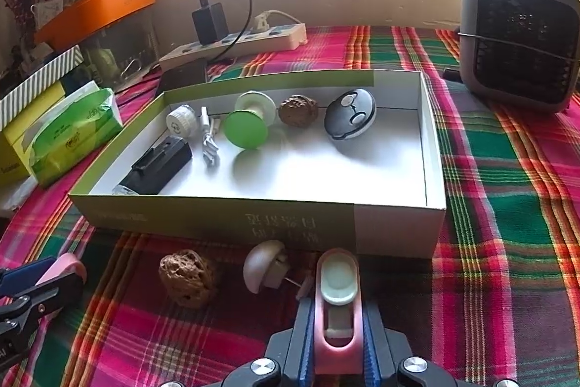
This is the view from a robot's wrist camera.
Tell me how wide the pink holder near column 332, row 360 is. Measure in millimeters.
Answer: 17 millimeters.
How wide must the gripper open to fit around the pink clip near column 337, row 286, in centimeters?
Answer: 1.7 centimeters.
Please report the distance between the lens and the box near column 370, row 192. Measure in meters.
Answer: 0.173 meters.
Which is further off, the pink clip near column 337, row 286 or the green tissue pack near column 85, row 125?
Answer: The green tissue pack.
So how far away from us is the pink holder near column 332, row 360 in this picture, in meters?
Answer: 0.097 meters.
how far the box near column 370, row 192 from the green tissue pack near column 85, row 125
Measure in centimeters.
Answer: 32.4 centimeters.
